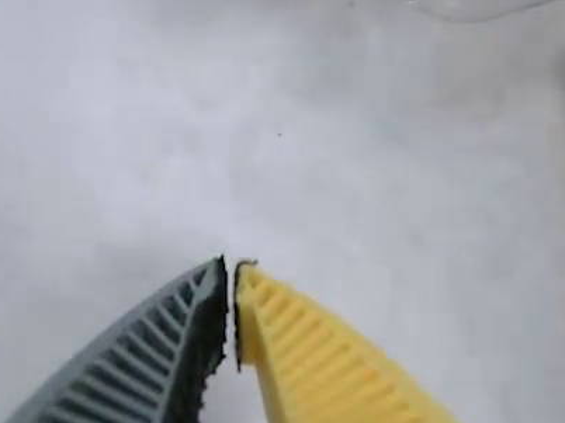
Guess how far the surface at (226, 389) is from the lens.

Its depth is about 157 mm.

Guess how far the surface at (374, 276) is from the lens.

Its depth is about 155 mm.

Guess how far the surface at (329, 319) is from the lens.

Its depth is about 112 mm.

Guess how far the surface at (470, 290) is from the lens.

Its depth is about 150 mm.

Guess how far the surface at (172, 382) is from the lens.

Its depth is about 95 mm.

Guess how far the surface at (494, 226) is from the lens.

Its depth is about 151 mm.

